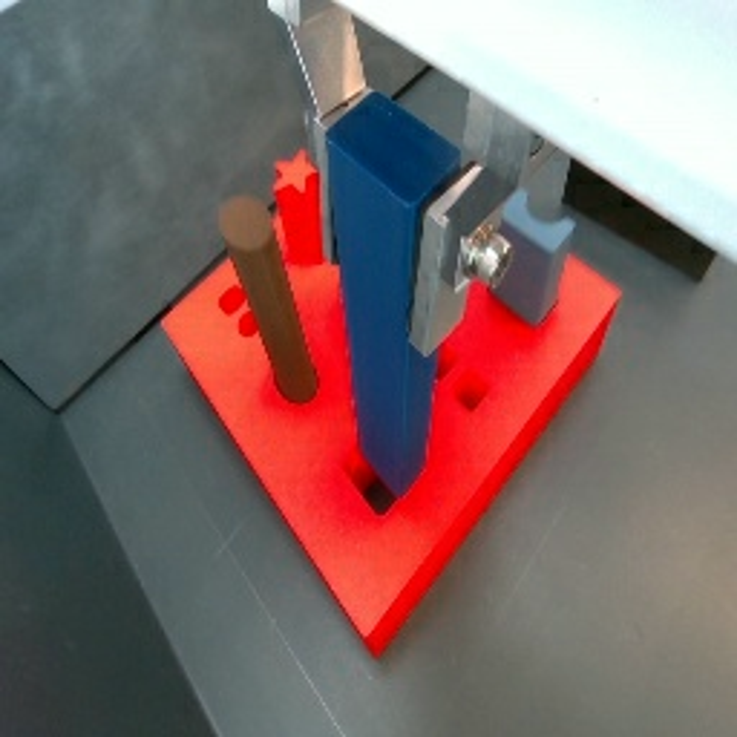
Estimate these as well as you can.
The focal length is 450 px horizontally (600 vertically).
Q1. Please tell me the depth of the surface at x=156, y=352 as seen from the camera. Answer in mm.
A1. Roughly 390 millimeters

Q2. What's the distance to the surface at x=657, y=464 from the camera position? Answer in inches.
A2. Roughly 11.5 inches

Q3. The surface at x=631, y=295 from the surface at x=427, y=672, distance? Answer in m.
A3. Roughly 0.264 meters

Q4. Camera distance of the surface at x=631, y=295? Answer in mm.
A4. Roughly 351 millimeters

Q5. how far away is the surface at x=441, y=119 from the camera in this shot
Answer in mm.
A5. Roughly 481 millimeters

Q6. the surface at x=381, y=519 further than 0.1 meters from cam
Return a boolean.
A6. True

